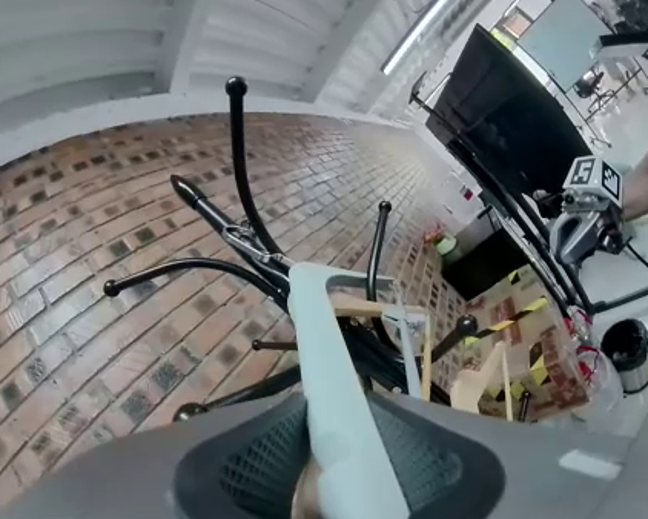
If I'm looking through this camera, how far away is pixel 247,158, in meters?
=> Approximately 0.919 m.
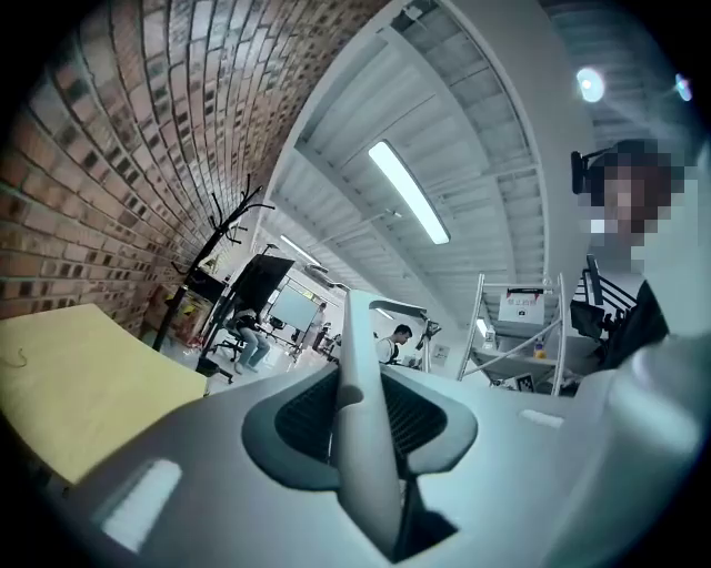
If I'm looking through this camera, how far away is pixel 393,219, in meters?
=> Approximately 2.309 m.
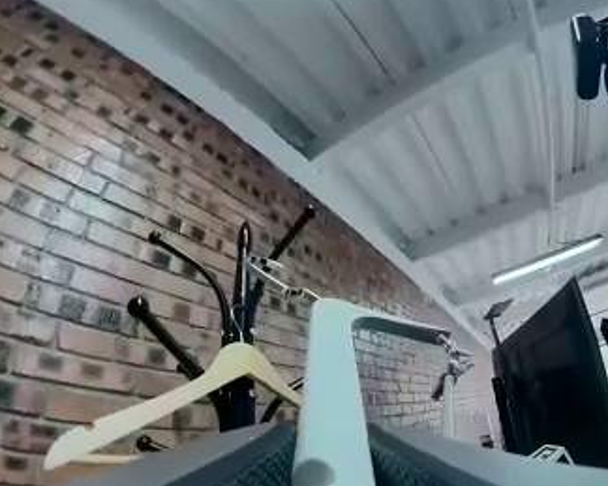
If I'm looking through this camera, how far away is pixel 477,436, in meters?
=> Approximately 1.292 m.
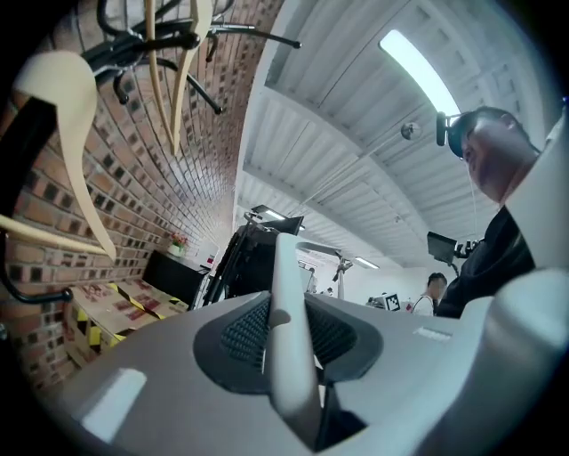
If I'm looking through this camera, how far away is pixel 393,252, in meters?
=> Approximately 3.518 m.
